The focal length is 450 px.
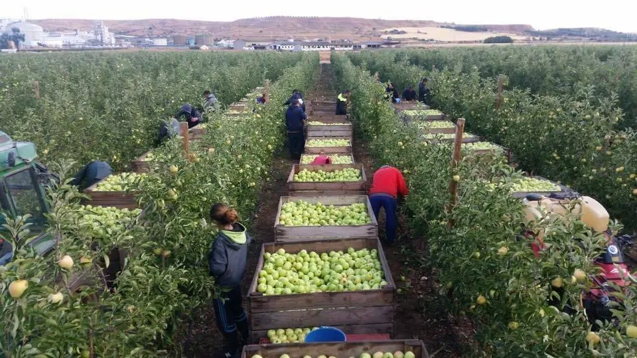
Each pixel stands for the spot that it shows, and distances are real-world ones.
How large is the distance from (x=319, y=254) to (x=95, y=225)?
3.02 meters

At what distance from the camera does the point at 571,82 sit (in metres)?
19.5

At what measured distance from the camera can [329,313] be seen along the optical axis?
5.07m

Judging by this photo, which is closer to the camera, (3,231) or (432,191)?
(3,231)

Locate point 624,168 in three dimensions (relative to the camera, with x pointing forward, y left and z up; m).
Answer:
(7.45, -5.11, 0.17)

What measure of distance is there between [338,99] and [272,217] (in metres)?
9.32

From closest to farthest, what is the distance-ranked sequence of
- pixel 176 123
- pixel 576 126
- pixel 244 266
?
pixel 244 266, pixel 576 126, pixel 176 123

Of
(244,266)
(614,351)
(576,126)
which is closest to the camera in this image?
(614,351)

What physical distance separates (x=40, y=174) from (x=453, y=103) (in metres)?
14.9

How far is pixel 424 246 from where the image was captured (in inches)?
319

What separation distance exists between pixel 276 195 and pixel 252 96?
2970 millimetres

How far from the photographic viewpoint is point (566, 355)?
2939 millimetres

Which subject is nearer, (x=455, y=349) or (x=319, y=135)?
(x=455, y=349)

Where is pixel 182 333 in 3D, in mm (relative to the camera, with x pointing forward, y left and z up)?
(5965, 1815, -2072)

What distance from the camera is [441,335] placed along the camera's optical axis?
243 inches

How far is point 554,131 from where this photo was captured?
941 centimetres

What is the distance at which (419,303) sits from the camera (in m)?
6.86

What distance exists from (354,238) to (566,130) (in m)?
5.53

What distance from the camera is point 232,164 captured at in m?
7.72

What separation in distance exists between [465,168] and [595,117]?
458 cm

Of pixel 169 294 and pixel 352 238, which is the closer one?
pixel 169 294

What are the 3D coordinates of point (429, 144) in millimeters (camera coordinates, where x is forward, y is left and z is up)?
(7676, -1913, 599)

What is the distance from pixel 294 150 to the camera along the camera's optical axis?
15.0 meters
